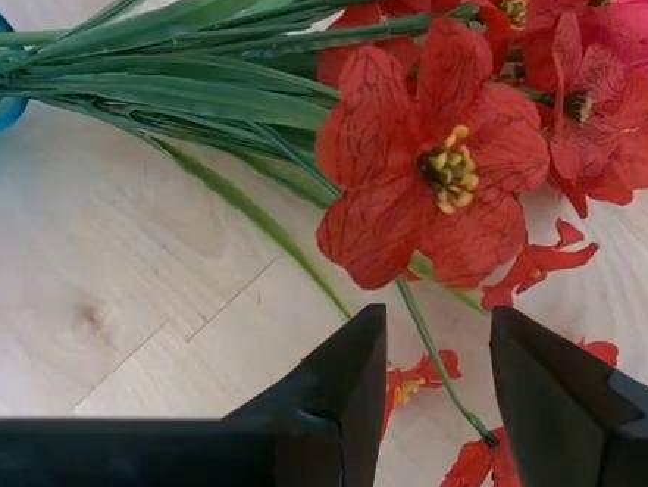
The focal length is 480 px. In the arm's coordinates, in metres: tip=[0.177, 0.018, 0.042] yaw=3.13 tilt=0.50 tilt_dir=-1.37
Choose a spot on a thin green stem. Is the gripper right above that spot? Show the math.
Thin green stem: at (438, 362)
Where the gripper would land: (443, 314)
Gap right in the image: about -0.002 m
Gap up in the image: about -0.016 m
Image right, in the arm's axes = (cos(yaw), sin(yaw)) = (cos(3.13), sin(3.13)) = (-1.000, 0.012)
Image up, in the arm's axes = (-sin(yaw), cos(yaw)) = (-0.012, -1.000)
Move = gap right * image right + gap up * image up = -0.002 * (-1.000, 0.012) + (-0.016) * (-0.012, -1.000) = (0.002, 0.016) m
Target = tip + move = (0.177, 0.018) + (0.002, 0.016) = (0.179, 0.034) m
Distance to move = sqrt(0.002^2 + 0.016^2) = 0.016 m
Lined up (within 0.02 m)? 0.016 < 0.02, so yes
